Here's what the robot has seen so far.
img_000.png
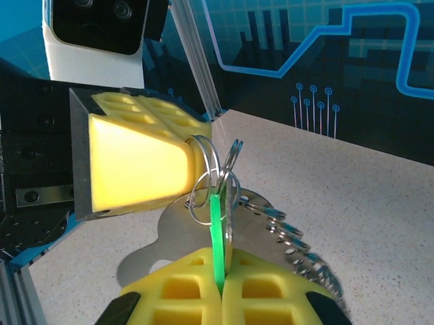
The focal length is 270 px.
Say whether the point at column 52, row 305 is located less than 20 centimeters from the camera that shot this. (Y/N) N
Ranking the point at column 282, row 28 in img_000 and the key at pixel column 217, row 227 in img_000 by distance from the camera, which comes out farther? the point at column 282, row 28 in img_000
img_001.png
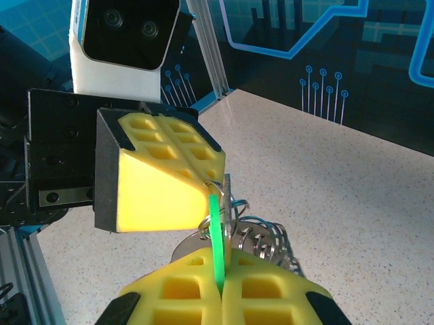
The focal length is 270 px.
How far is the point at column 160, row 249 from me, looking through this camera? 52.7 centimeters
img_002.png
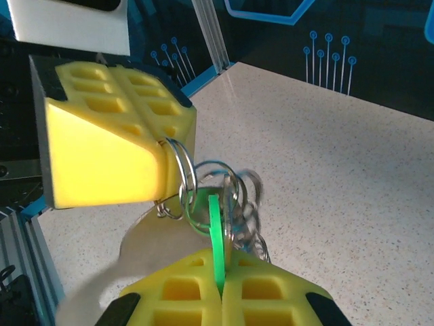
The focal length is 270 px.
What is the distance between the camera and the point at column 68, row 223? 59.7 centimeters
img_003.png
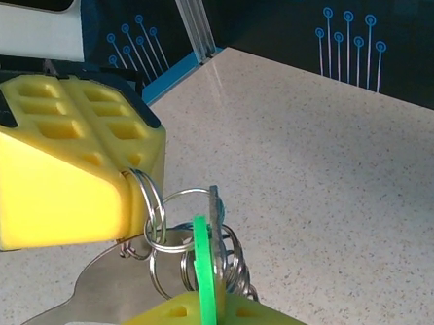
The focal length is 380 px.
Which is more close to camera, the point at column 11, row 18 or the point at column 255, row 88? the point at column 11, row 18
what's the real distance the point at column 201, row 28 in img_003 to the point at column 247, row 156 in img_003 39.8 centimeters
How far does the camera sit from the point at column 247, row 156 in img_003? 61.9 centimeters
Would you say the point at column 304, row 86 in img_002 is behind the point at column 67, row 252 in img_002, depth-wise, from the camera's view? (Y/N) Y
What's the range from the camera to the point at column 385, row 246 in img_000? 43.1 centimeters
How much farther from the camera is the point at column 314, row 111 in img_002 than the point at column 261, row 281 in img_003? 12.8 centimeters
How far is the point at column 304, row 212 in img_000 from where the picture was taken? 51.9 centimeters
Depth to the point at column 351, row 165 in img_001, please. 55.0 centimeters
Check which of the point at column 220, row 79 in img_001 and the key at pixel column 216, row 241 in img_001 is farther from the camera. the point at column 220, row 79 in img_001
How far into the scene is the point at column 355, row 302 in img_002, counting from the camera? 35.2 centimeters
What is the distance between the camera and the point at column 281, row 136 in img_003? 63.0 centimeters
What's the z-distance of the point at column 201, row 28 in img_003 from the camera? 87.2 centimeters
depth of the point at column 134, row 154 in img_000 8.6 centimeters
